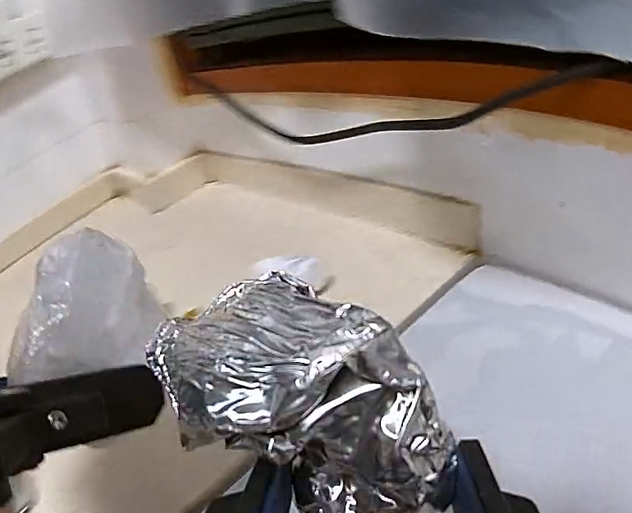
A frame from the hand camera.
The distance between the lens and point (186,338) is 11.3 centimeters.
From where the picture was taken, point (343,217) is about 46.2 centimeters away.
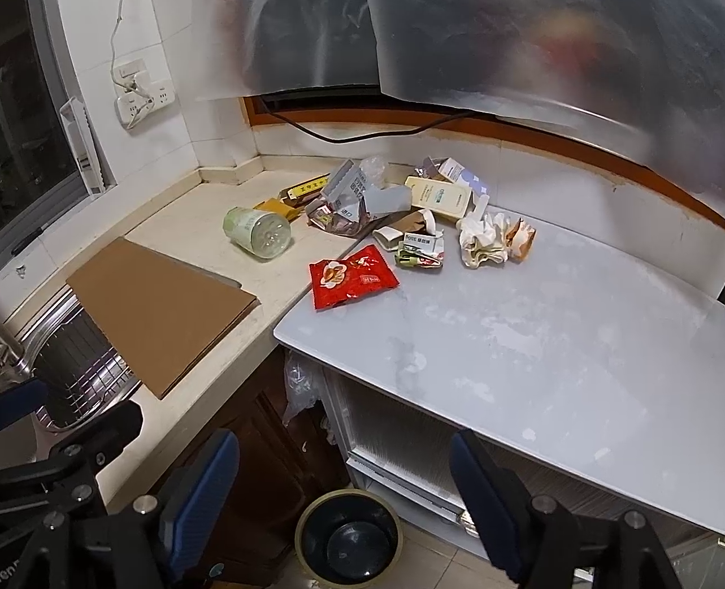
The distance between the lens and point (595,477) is 21.3 centimeters.
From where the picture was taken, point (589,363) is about 29.9 centimeters away.
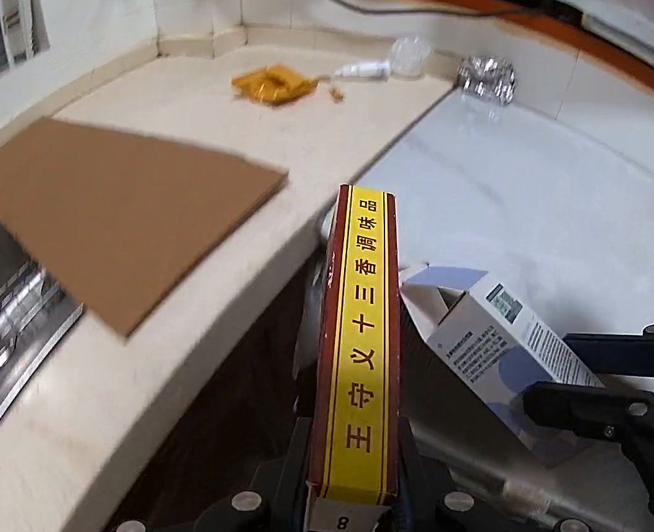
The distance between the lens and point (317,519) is 8.2 centimeters.
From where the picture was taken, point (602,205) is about 31.2 centimeters away.
